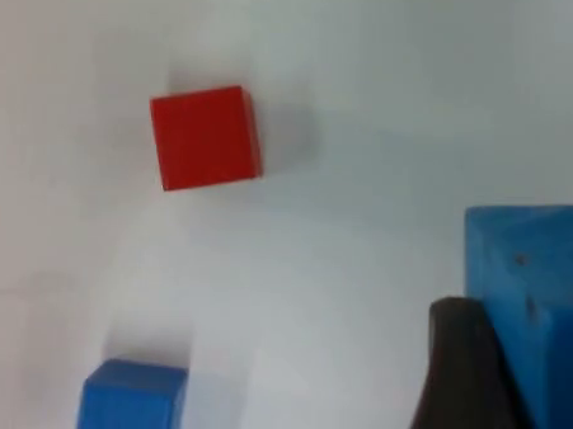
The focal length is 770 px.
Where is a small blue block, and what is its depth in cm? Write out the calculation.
Location: (134, 394)
Edge pixels: (81, 393), (183, 393)
Size in the image = 183 − 81 = 102 px
Real size ≈ 3.0 cm
Distance = focal length × real size ÷ size in the image = 770 × 3.0 ÷ 102 = 22.6 cm
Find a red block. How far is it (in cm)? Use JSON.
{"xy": [206, 137], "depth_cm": 23.8}
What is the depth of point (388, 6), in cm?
27.1
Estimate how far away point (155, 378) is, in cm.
25.0
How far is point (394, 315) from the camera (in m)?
0.266
